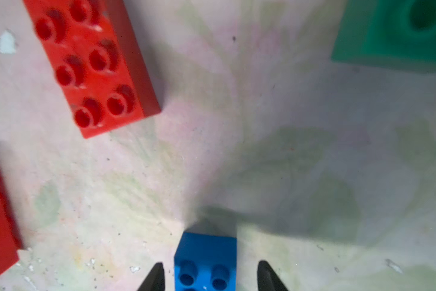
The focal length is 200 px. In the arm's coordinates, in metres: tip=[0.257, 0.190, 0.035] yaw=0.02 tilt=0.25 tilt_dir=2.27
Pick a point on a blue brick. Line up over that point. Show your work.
Blue brick: at (205, 280)
Where the gripper would land: (208, 265)
Offset right in the picture ≈ -0.002 m
Offset up in the picture ≈ -0.008 m
Picture right, in the arm's axes = (cos(yaw), sin(yaw)) = (cos(0.02), sin(0.02)) = (1.000, 0.020)
Picture up, in the arm's axes = (-sin(yaw), cos(yaw)) = (-0.020, 1.000)
Move = offset right × picture right + offset up × picture up = -0.002 × (1.000, 0.020) + (-0.008) × (-0.020, 1.000) = (-0.002, -0.008) m
New position = tip + move = (0.257, 0.190) + (-0.002, -0.008) = (0.255, 0.182) m
Length of the move = √((-0.002)² + (-0.008)²) = 0.008 m
Lined up to begin with (within 0.02 m)? 0.008 < 0.02, so yes
